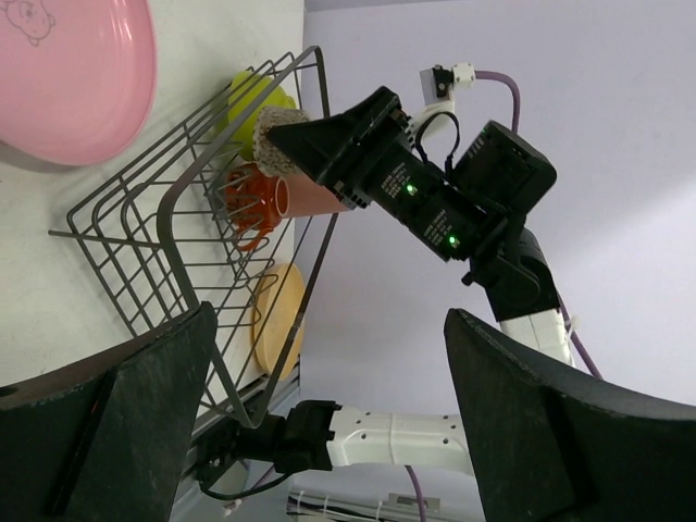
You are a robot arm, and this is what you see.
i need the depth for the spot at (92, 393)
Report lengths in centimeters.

7.9 cm

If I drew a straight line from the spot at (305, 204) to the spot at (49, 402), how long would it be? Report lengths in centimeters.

51.6 cm

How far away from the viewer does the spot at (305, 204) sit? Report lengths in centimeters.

57.3 cm

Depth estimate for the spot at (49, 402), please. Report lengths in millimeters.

68 mm

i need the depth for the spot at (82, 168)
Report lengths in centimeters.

32.6 cm

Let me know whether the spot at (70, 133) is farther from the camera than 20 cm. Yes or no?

yes

